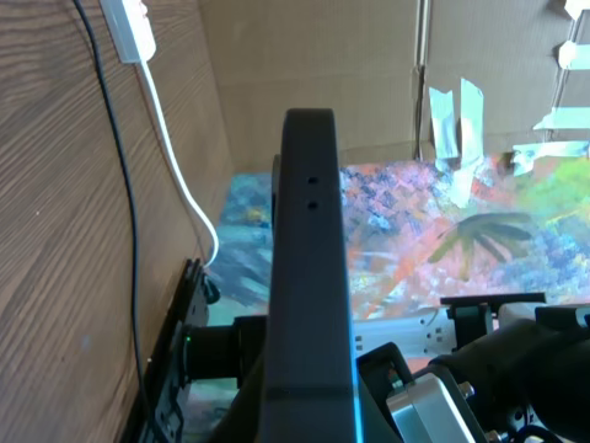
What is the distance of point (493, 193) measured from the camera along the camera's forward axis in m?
1.02

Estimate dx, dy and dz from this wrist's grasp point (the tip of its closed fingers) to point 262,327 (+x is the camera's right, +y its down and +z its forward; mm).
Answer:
(-39, 85, 352)

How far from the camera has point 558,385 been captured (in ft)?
0.64

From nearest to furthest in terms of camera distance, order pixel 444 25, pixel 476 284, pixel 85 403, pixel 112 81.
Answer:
1. pixel 85 403
2. pixel 112 81
3. pixel 444 25
4. pixel 476 284

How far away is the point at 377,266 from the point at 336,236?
43.71 inches

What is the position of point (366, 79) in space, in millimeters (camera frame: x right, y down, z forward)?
(155, -305, 852)

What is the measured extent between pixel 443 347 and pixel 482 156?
0.63 meters

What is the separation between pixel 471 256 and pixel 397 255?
8.57 inches

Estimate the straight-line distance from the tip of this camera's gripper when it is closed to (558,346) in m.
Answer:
0.18

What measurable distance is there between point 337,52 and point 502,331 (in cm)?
70.8

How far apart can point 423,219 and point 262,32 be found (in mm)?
617

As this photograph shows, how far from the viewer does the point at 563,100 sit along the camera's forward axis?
869 mm

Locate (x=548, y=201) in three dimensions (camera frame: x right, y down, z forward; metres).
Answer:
(0.675, -0.054, 1.029)

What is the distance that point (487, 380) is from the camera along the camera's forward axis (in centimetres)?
22.4

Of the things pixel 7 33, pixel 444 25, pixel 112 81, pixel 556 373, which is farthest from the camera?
pixel 444 25

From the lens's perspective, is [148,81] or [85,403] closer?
[85,403]

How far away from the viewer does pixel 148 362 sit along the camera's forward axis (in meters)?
0.45

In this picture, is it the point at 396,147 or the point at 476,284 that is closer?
the point at 396,147

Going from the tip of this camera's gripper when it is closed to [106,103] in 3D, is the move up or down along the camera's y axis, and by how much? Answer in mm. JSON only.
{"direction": "up", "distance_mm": 153}

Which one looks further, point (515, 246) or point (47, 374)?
point (515, 246)

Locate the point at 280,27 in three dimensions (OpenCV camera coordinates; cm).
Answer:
(-2.8, -38.8, 80.0)

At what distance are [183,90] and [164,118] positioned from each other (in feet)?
0.38

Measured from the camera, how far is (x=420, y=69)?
2.752 ft

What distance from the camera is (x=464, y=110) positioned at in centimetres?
88.8

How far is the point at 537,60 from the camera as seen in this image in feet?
2.70

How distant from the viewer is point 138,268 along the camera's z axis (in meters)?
0.45

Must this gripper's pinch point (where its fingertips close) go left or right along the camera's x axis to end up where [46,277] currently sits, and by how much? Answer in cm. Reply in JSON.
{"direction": "left", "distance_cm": 19.0}
